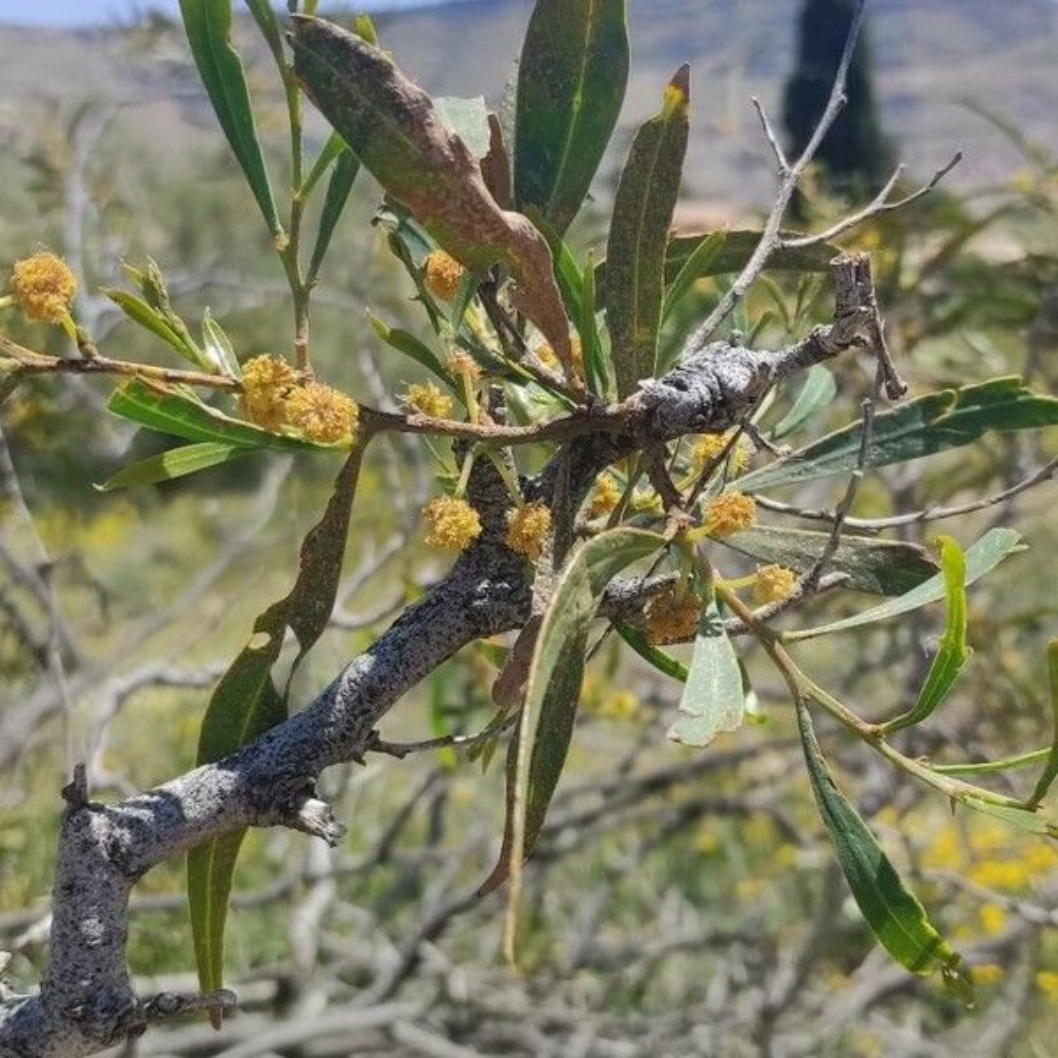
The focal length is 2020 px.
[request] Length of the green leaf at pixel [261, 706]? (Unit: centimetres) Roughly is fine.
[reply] Looks like 10 centimetres.
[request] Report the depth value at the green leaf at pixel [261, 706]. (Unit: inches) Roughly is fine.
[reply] Around 15 inches.
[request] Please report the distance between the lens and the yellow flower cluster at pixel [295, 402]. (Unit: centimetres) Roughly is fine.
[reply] Close to 33 centimetres.
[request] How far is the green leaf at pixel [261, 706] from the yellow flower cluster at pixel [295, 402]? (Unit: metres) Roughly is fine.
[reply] They're about 0.07 metres apart.
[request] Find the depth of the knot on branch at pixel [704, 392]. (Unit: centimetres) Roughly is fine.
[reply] 33 centimetres from the camera.
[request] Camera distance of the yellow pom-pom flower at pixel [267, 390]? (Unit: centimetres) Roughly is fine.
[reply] Maybe 33 centimetres.
